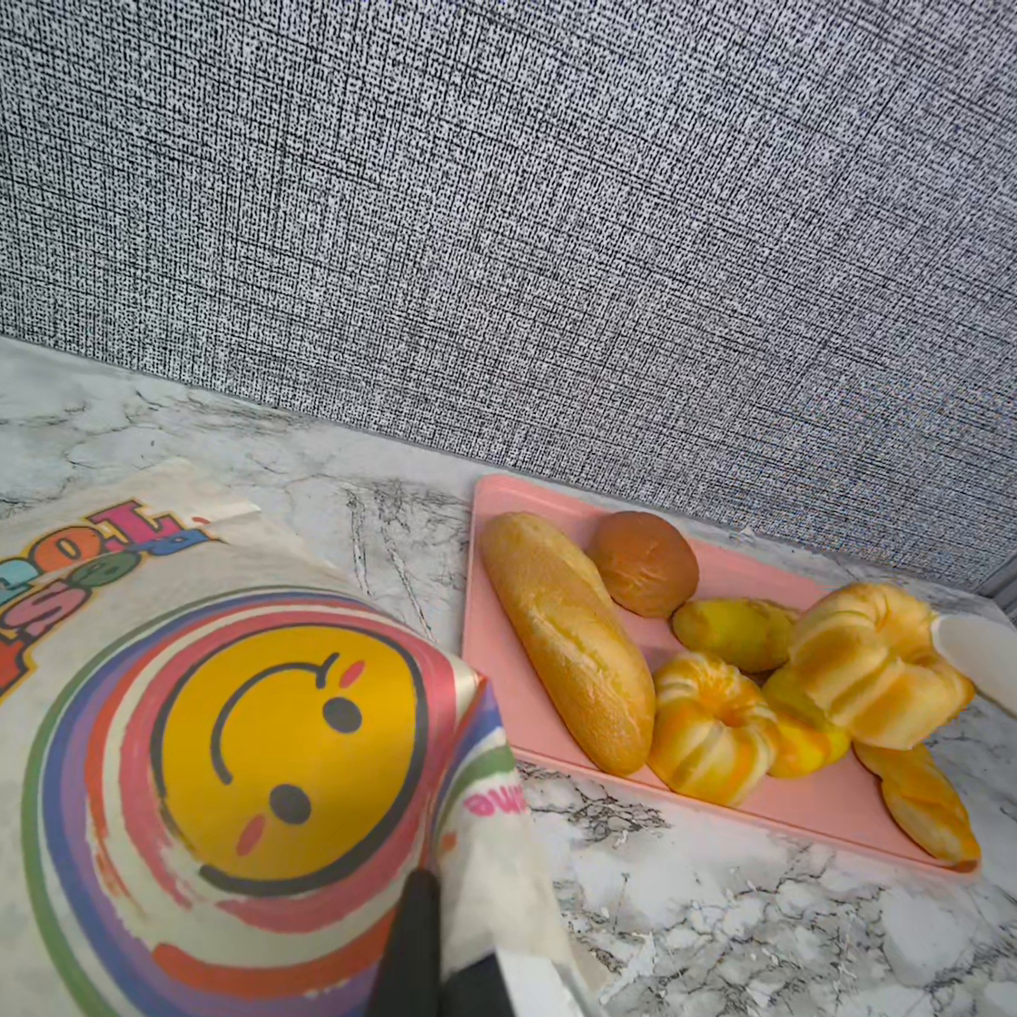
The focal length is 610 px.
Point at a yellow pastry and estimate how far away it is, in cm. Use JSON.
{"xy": [713, 751], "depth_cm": 37.2}
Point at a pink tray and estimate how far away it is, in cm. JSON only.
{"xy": [828, 807], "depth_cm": 41.9}
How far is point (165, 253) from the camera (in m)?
0.495
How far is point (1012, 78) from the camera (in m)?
0.436
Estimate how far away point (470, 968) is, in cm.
7.1
